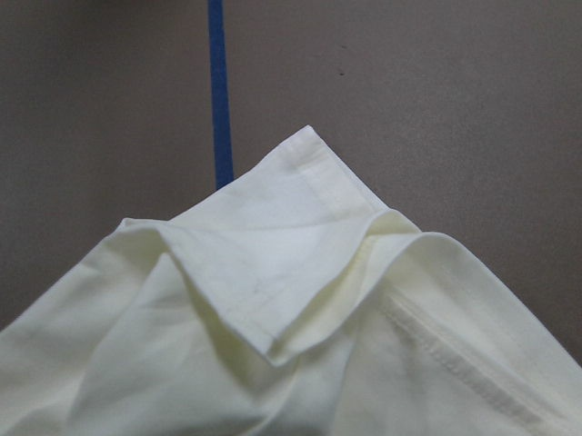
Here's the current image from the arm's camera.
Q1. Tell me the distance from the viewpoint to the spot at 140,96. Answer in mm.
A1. About 260mm.

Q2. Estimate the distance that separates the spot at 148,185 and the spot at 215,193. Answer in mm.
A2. About 40mm.

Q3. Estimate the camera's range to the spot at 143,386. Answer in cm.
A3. About 15.7cm.

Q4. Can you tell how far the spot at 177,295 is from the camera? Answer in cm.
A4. About 17.3cm.

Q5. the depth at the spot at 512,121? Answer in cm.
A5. About 22.4cm.

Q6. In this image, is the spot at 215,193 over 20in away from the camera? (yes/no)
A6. No.

